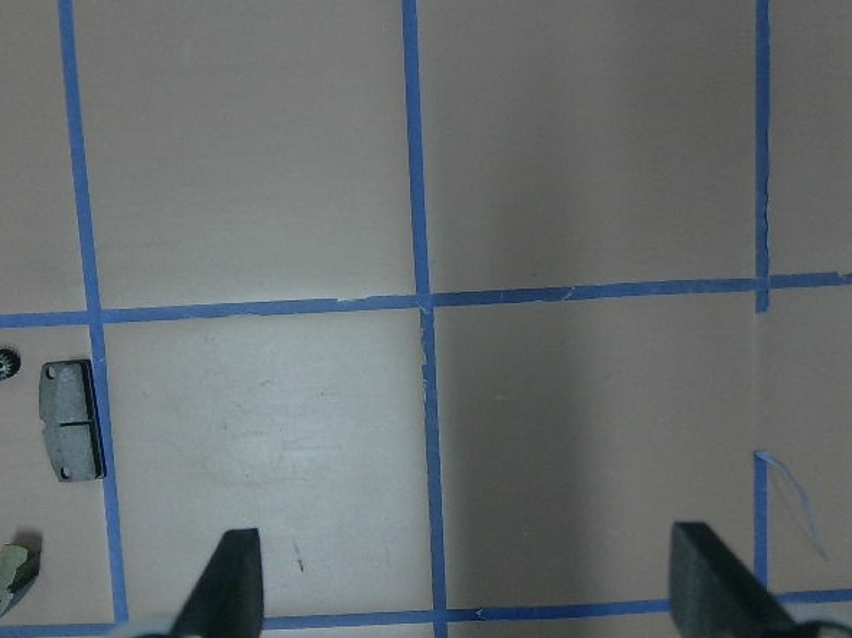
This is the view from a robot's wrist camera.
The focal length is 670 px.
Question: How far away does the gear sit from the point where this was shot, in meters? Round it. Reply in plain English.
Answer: I'd estimate 0.49 meters.

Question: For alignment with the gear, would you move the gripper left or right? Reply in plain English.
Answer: The gear? left.

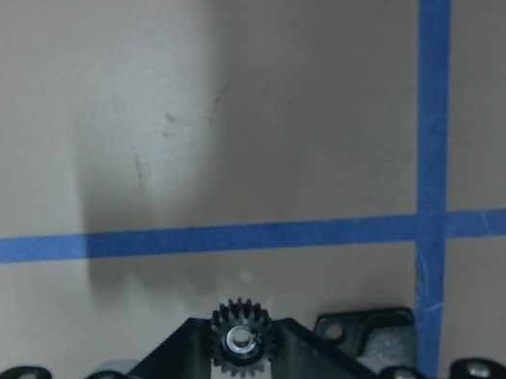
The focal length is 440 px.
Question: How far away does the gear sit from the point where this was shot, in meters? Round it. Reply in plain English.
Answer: I'd estimate 0.14 meters.

